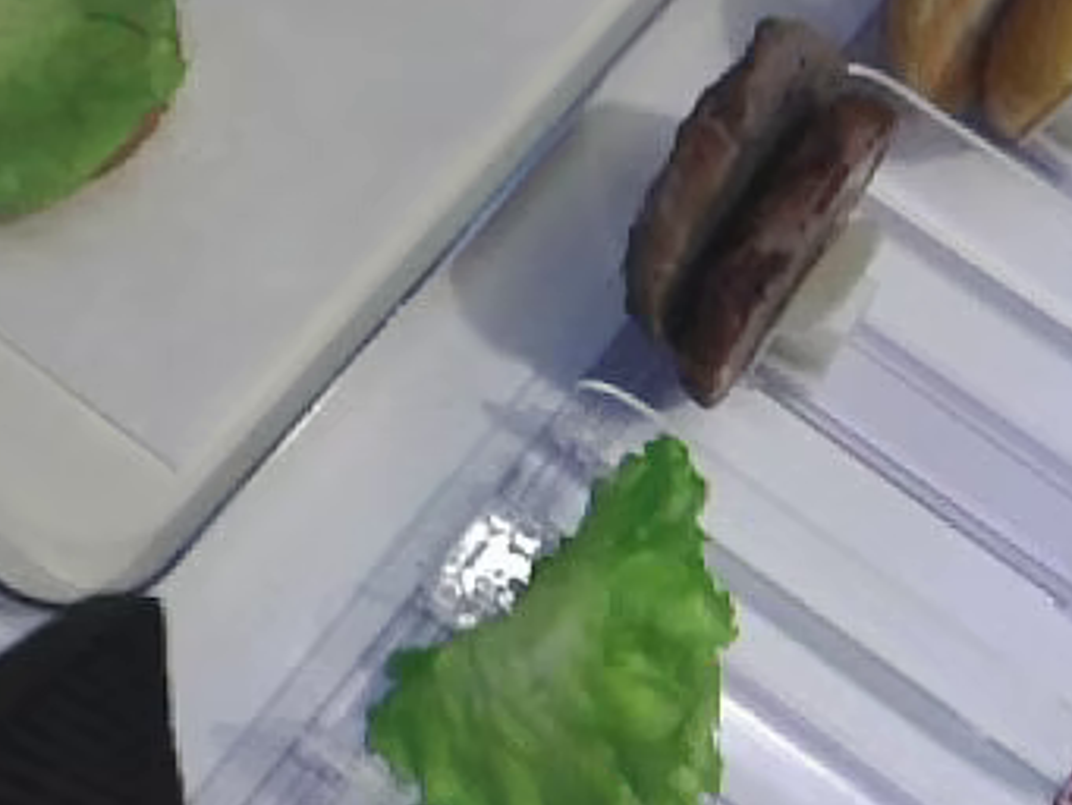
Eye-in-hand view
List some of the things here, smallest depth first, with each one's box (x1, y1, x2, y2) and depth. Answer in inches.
- brown burger patty: [626, 19, 846, 340]; 13.9 in
- brown burger patty: [670, 91, 896, 406]; 14.0 in

